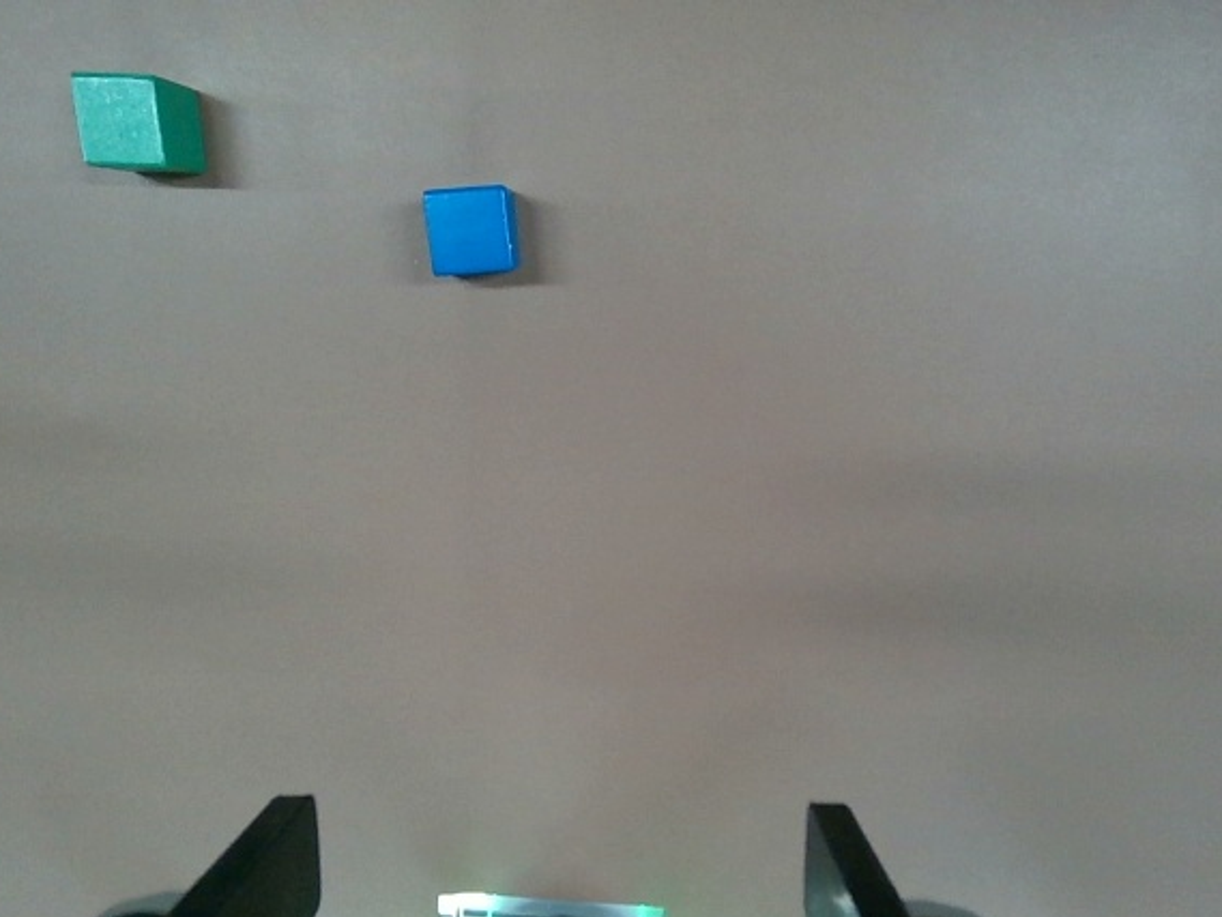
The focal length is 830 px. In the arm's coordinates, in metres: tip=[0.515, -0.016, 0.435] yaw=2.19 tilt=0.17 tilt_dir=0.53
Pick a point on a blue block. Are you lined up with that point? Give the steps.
Blue block: pixel (471, 220)
Going straight down, the gripper lands at: (613, 424)
Gap right in the picture ~ -0.083 m
Gap up in the picture ~ 0.135 m
Picture right, in the arm's axes = (cos(yaw), sin(yaw)) = (cos(2.19), sin(2.19)) = (-0.580, 0.814)
Picture up, in the arm's axes = (-sin(yaw), cos(yaw)) = (-0.814, -0.580)
Move = gap right * picture right + gap up * picture up = -0.083 * (-0.580, 0.814) + 0.135 * (-0.814, -0.580) = (-0.062, -0.146) m
Target = tip + move = (0.515, -0.016) + (-0.062, -0.146) = (0.453, -0.162) m
Length of the move = sqrt((-0.062)**2 + (-0.146)**2) = 0.159 m
Lined up (within 0.02 m)? 0.159 >= 0.02, so no
